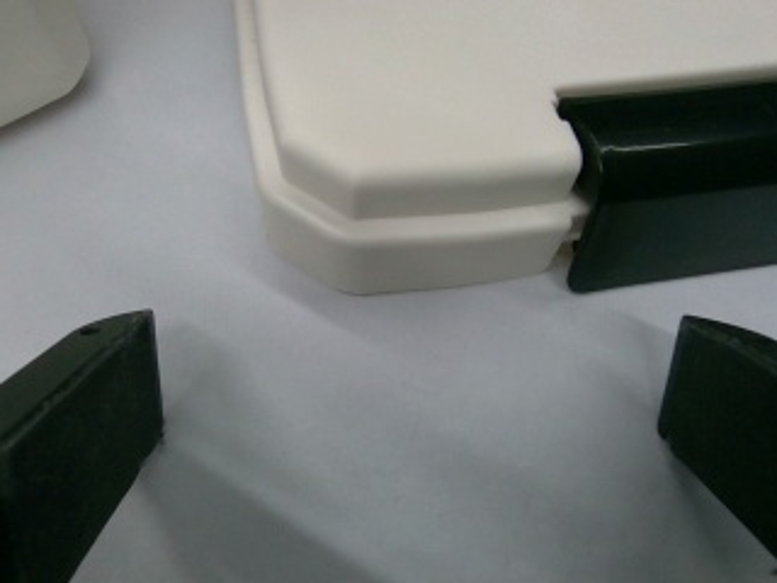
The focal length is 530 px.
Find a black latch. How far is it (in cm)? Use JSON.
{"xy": [717, 171], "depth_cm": 9.4}
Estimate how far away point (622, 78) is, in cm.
9.7
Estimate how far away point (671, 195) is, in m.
0.094
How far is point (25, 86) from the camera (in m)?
0.127
